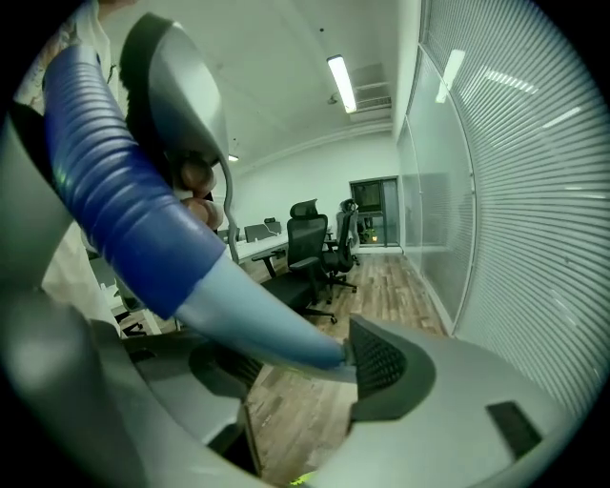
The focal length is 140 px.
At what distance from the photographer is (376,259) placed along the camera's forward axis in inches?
115.96

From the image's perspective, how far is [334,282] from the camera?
6.072 ft

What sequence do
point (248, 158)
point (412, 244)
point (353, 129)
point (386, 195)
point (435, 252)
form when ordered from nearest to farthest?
point (435, 252) < point (412, 244) < point (353, 129) < point (386, 195) < point (248, 158)

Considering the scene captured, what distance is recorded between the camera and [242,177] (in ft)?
14.510

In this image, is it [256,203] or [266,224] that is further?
[256,203]

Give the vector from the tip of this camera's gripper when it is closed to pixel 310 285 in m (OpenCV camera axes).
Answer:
(0.025, 0.287, 1.057)

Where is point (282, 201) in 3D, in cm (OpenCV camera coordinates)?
(-74.8, -125.8, 409.4)

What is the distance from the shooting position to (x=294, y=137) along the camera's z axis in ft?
10.748

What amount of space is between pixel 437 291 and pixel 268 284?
1789mm

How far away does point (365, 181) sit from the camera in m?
3.224

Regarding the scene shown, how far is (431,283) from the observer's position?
4.647ft

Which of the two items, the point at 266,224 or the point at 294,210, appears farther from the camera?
the point at 266,224

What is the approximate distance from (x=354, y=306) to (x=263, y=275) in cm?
201.2

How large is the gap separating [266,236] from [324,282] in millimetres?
1462

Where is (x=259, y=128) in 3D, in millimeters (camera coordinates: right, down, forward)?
(-1190, -2862, 2879)

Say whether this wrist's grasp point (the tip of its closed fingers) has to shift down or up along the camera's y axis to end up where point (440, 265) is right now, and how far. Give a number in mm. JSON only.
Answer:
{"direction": "down", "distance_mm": 166}

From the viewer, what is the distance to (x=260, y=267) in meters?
3.472

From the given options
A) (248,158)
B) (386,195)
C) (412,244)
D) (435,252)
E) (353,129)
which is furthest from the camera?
(248,158)

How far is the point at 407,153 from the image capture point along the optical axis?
1.896 meters

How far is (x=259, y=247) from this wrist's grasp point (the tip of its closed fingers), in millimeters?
1582

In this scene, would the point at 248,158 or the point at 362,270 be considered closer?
the point at 362,270

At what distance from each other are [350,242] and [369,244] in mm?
2319

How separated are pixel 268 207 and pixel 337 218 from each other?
2.623m

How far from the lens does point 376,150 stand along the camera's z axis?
9.251ft

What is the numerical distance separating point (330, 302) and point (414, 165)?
2304mm

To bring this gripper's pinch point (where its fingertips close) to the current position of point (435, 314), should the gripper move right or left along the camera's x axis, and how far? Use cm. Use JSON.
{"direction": "right", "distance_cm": 128.6}

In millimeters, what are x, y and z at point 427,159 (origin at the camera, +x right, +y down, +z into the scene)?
(1358, -966, 1216)
